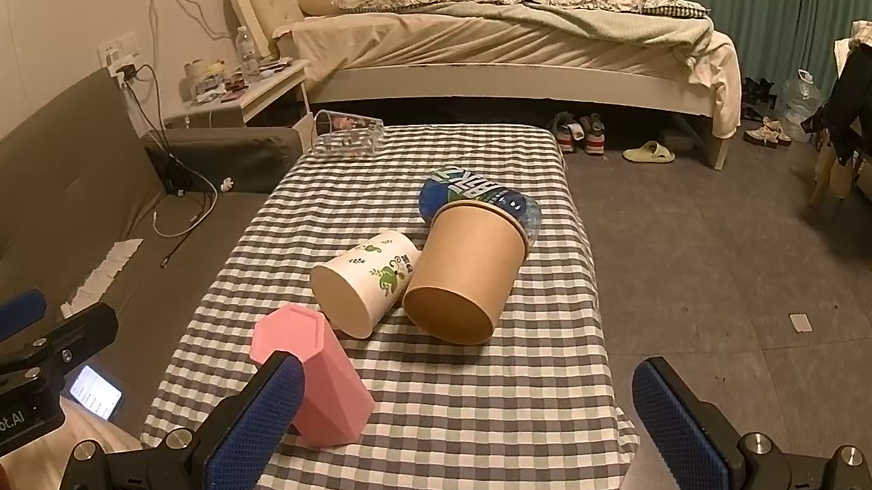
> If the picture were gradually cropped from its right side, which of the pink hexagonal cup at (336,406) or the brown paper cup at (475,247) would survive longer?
The pink hexagonal cup
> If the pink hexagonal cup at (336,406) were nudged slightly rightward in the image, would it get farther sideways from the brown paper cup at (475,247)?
No
